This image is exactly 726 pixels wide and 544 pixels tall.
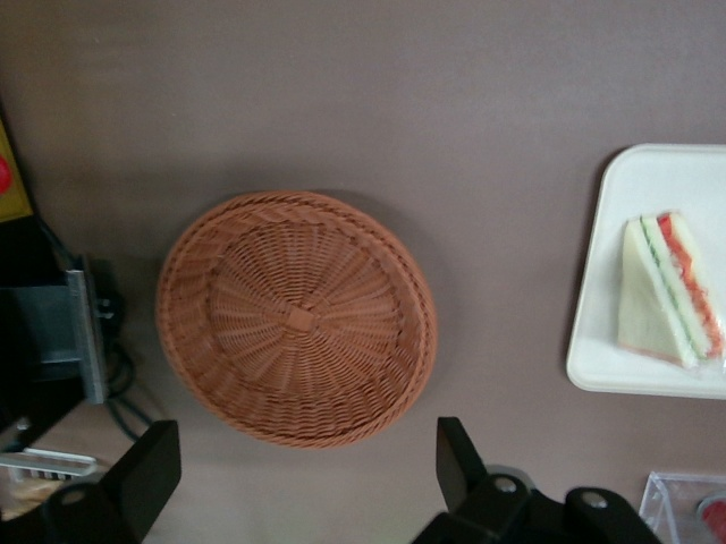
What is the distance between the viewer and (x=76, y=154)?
464mm

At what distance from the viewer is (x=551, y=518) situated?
100 mm

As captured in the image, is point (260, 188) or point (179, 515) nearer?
point (260, 188)

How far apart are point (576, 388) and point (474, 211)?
246mm

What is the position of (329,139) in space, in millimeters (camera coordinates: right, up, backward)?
(-36, 137, -435)

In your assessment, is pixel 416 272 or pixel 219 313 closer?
pixel 416 272

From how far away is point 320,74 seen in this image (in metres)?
0.415

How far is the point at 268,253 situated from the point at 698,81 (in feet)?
1.422

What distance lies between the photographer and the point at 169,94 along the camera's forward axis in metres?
0.434

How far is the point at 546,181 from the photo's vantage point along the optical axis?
43.1 cm

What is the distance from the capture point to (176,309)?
0.469 metres

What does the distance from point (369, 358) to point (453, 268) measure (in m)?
0.140

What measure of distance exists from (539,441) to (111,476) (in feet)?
1.745

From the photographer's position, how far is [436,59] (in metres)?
0.402

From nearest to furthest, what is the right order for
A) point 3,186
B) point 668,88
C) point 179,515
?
point 668,88, point 3,186, point 179,515

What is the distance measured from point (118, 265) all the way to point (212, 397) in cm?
18.7

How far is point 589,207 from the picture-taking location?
17.20 inches

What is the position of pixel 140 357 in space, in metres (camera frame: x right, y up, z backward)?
(-0.284, -0.100, -0.549)

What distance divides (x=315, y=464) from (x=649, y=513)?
1.423 ft

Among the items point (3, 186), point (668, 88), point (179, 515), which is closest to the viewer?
point (668, 88)

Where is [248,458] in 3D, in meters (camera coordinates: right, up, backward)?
(-0.158, -0.244, -0.593)

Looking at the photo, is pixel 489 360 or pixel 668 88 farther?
pixel 489 360

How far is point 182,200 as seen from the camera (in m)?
0.471
